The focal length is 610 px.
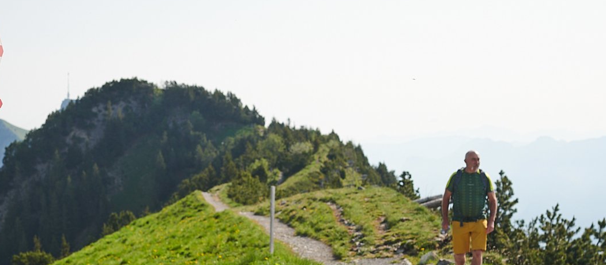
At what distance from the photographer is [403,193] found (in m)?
36.9

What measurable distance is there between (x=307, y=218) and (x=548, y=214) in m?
10.6

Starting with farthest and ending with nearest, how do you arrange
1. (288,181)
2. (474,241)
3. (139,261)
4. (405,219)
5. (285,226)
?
(288,181)
(285,226)
(405,219)
(139,261)
(474,241)

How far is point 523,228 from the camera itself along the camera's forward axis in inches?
953

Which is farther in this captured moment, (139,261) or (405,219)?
(405,219)

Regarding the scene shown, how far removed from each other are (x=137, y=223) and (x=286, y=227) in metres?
14.9

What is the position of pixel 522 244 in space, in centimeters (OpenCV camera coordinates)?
(661, 346, 1926)

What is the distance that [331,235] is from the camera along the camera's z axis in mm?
24785

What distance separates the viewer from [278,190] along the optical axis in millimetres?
49983

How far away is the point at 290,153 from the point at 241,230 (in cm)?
4215

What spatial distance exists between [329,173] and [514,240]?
96.7 feet

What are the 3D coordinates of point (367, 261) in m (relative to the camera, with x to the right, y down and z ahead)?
(1.93, 4.05, 19.18)

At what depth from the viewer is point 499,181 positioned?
26.4 metres

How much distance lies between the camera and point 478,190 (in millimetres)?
13425

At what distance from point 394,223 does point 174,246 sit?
8596 mm

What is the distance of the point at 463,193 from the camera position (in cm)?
1348

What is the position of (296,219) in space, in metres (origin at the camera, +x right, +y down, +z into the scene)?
(-0.39, 4.32, 29.94)

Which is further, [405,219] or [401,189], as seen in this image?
[401,189]

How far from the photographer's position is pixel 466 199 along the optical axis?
13431mm

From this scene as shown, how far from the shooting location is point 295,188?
50608mm

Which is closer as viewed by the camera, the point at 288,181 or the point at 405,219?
the point at 405,219

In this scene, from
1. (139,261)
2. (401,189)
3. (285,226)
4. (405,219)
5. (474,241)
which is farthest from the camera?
(401,189)

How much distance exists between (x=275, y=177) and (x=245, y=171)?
3.35m
